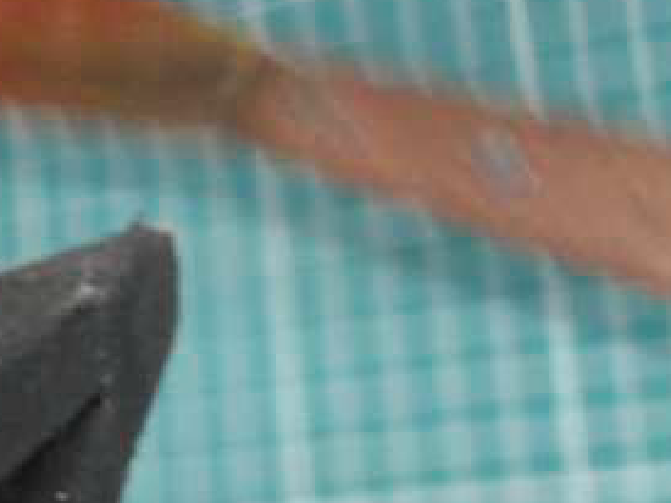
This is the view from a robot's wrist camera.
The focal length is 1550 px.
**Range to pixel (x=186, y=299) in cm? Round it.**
29cm.

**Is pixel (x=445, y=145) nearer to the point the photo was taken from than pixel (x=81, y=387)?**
Nope.

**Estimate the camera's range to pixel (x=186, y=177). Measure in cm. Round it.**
29cm.

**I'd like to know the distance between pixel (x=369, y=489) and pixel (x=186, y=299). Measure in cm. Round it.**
5cm.

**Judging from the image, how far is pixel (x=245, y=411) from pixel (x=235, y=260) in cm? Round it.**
3cm.

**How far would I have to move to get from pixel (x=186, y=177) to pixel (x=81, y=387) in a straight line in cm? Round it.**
16cm.

